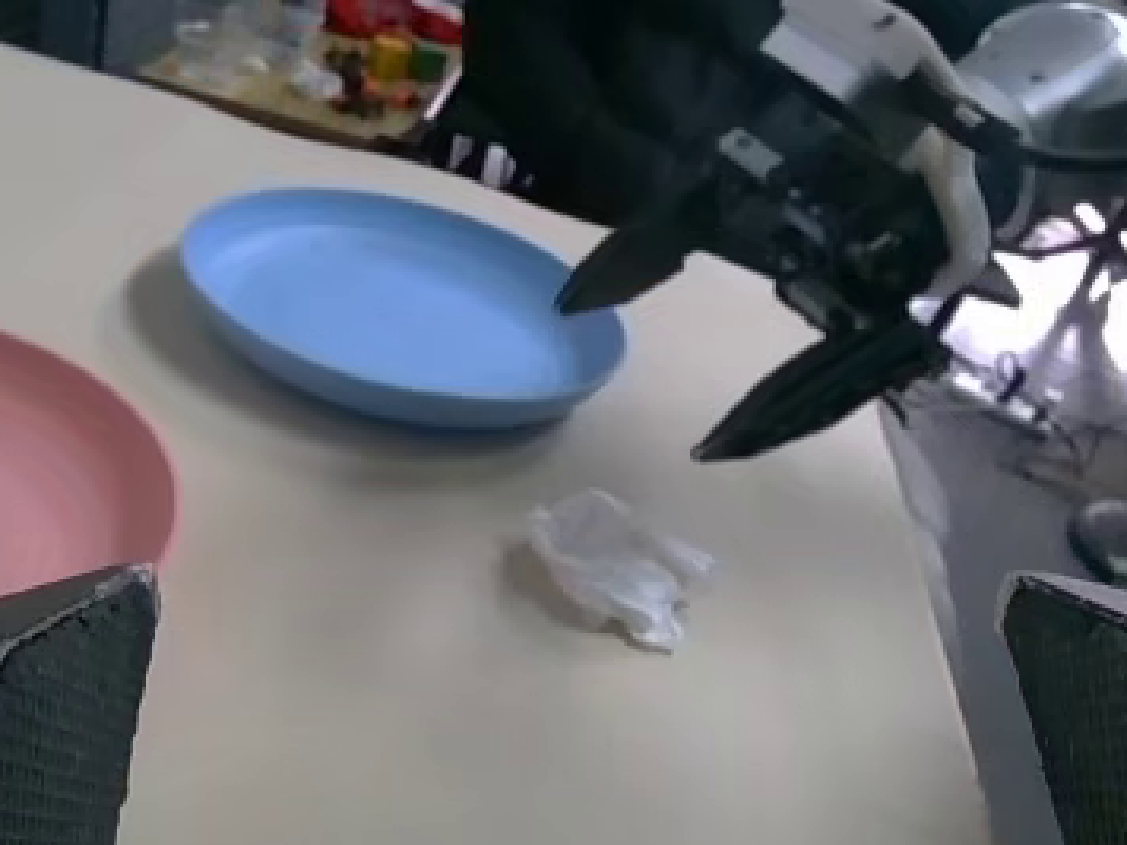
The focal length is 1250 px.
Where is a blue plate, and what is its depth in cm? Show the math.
Location: (403, 308)
Edges: (182, 256), (618, 365)
Span in the image = √((618 - 182)² + (365 - 256)²) = 449 px
Physical span ≈ 18.5 cm
Depth = focal length · physical span / span in the image = 1250 · 18.5 / 449 = 51.5 cm
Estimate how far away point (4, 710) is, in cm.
7.4
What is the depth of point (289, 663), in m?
0.35
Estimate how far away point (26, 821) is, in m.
0.08
